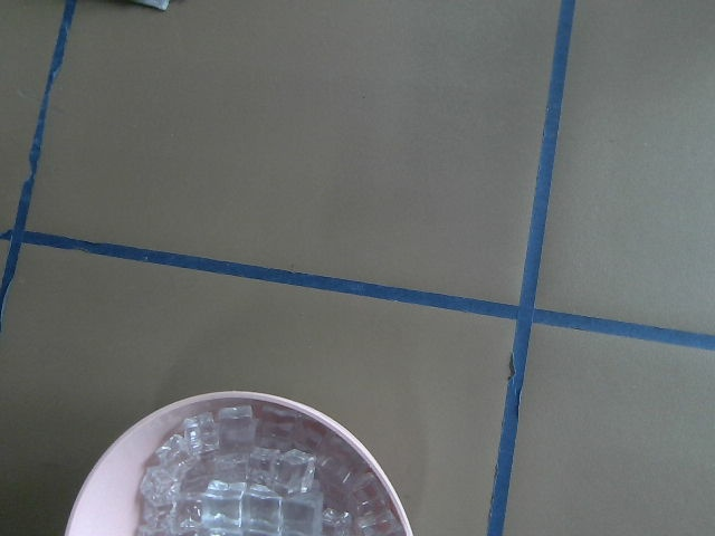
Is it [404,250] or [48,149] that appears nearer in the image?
[404,250]

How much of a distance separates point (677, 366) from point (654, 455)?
0.204 ft

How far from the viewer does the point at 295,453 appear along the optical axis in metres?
0.326

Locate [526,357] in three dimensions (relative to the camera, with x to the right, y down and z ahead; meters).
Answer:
(0.119, 0.065, 0.366)

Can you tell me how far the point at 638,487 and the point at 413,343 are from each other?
0.179 m

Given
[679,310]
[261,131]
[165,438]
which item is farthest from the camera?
[261,131]

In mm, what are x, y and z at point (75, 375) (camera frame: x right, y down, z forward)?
(-223, 86, 406)

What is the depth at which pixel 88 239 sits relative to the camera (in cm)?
41.5

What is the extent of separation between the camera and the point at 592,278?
1.202 feet

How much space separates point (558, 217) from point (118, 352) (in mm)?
348

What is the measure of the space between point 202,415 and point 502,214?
24.9 cm

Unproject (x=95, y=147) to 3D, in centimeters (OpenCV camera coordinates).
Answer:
(-21.6, -9.7, 42.2)

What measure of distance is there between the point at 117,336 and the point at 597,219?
37.2 centimetres

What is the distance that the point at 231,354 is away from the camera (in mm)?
392

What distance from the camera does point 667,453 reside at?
35.0 cm

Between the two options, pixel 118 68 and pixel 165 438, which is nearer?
pixel 165 438

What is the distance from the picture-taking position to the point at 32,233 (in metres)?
0.422

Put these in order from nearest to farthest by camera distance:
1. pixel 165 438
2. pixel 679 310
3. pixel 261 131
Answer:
pixel 165 438, pixel 679 310, pixel 261 131

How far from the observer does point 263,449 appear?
0.329 m

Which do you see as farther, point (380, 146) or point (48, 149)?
point (48, 149)

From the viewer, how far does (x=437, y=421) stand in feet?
1.211

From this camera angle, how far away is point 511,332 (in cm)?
36.9

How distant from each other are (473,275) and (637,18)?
226 millimetres
